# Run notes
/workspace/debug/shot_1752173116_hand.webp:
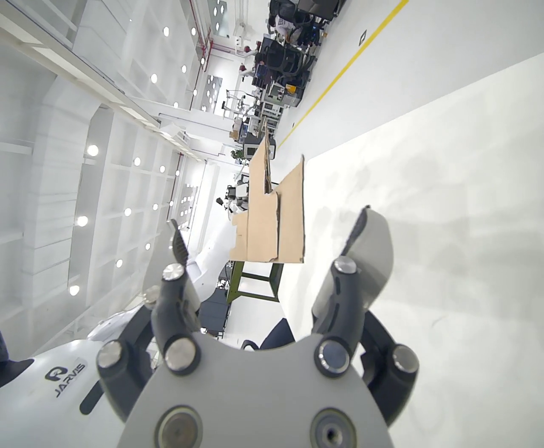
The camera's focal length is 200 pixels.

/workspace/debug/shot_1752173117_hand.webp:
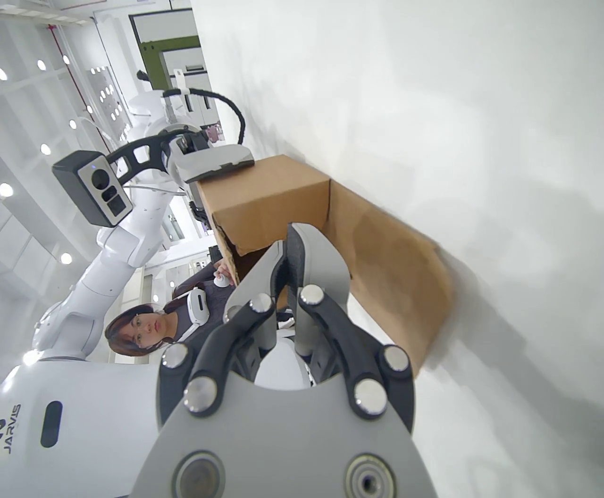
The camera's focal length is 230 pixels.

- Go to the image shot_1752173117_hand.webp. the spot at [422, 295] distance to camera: 10 cm
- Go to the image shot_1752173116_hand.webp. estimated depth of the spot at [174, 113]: 589 cm
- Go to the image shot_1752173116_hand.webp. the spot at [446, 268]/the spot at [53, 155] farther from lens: the spot at [53, 155]
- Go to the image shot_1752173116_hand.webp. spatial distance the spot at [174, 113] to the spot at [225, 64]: 287 cm
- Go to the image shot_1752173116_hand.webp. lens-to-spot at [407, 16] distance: 140 cm
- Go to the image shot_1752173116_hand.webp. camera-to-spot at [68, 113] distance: 364 cm
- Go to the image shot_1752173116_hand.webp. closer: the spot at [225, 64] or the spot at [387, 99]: the spot at [387, 99]
